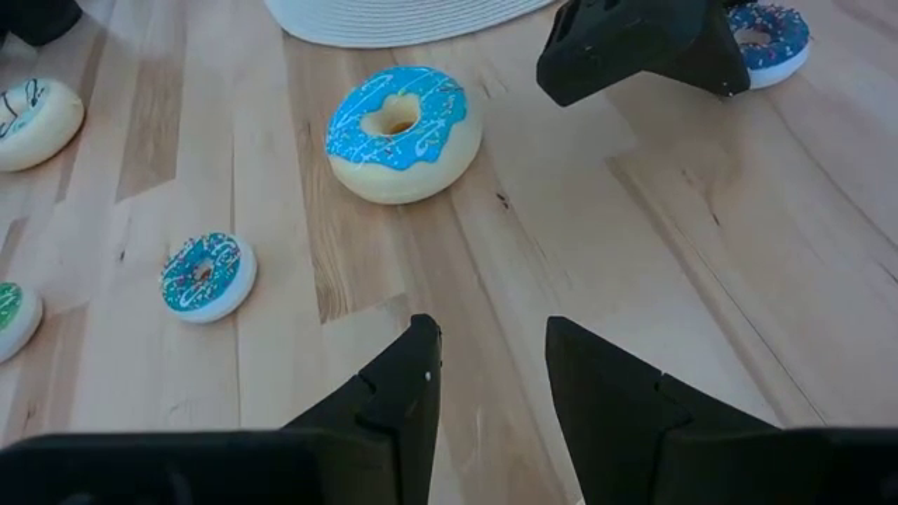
**How wide do my fingers need to spread to hold the blue iced donut seen at (390, 139)?
A. 0.038 meters B. 0.075 meters**
B. 0.075 meters

**Determine the distance from the blue iced donut seen at (390, 139) to the blue-iced donut seen at (211, 271).
A. 0.217 meters B. 0.829 meters C. 0.111 meters D. 0.424 meters**
C. 0.111 meters

**Exceeds 0.023 meters in width: the blue-iced donut seen at (211, 271)?
A. Yes B. No**
A. Yes

**Please report the distance between the lens and the blue-iced donut seen at (211, 271).
A. 0.227 meters B. 0.327 meters**
A. 0.227 meters

